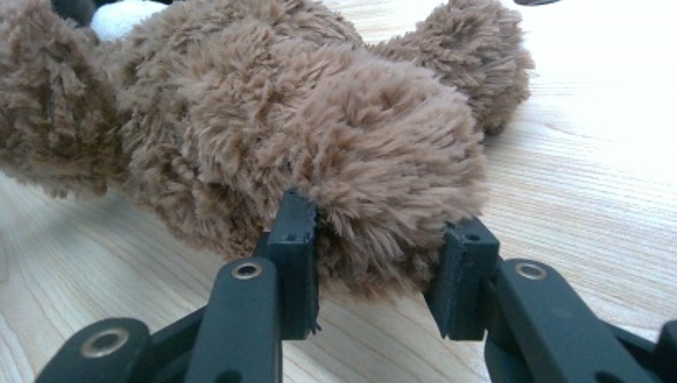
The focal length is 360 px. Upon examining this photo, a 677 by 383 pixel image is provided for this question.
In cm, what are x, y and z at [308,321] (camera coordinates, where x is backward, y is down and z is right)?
(-7.9, 2.9, -0.7)

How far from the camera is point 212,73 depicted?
0.12 m

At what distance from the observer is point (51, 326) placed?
20.9cm

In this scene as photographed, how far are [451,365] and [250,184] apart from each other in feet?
0.31

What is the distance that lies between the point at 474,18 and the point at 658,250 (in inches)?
4.90

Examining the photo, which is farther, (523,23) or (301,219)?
(523,23)

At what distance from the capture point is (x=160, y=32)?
0.16 metres

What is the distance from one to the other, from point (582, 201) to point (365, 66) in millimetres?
120

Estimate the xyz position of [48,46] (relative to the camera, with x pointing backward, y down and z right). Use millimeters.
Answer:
(-160, -66, -132)

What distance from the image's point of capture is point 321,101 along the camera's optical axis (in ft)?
0.31

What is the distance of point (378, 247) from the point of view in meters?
0.08

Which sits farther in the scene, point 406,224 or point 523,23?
point 523,23

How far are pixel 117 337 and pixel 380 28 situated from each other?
37.4cm

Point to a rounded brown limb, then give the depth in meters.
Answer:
(375,168), 0.084 meters

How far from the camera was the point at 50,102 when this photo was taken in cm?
16.5

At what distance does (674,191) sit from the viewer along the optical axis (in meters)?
0.14

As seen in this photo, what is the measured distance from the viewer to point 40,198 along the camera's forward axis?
1.148ft

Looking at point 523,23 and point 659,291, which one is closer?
point 659,291
